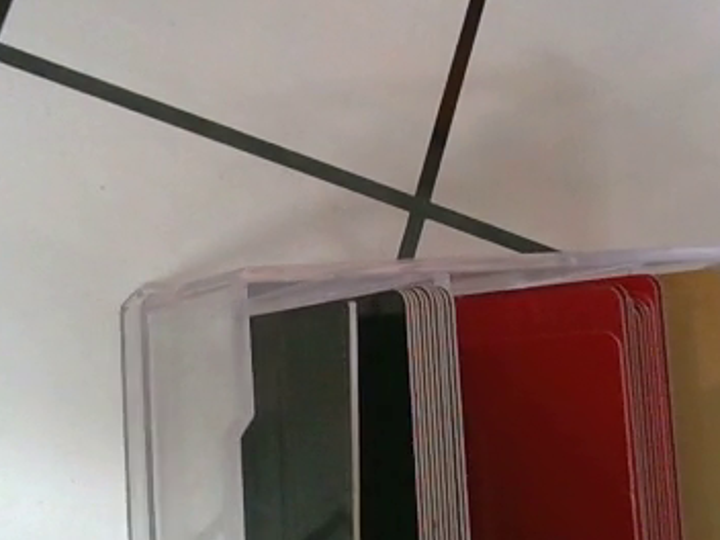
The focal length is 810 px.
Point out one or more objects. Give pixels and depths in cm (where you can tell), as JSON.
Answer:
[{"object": "thin black plastic card", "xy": [383, 430]}, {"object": "clear plastic tray", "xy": [189, 430]}, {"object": "white tiled table", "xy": [199, 21], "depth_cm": 18.1}]

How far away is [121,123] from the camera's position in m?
0.173

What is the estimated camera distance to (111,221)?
0.169 m

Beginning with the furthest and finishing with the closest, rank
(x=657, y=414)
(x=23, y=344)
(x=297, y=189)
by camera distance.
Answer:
1. (x=297, y=189)
2. (x=23, y=344)
3. (x=657, y=414)

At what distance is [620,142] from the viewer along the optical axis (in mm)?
207

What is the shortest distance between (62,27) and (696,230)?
160mm

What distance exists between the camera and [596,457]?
0.396 ft

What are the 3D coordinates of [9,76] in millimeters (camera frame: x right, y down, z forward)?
(-73, -40, 168)

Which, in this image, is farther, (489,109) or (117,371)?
(489,109)

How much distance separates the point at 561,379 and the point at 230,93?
0.329 feet

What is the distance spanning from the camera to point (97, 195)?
0.169 metres

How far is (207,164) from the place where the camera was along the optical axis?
0.177 m

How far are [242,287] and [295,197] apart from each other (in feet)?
0.079

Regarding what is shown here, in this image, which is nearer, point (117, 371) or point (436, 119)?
point (117, 371)

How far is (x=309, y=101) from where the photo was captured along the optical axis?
0.609 ft

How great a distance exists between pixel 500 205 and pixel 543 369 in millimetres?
79

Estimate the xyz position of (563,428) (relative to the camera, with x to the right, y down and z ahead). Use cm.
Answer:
(3.0, 2.4, 12.0)

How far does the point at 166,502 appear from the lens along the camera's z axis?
0.535 feet
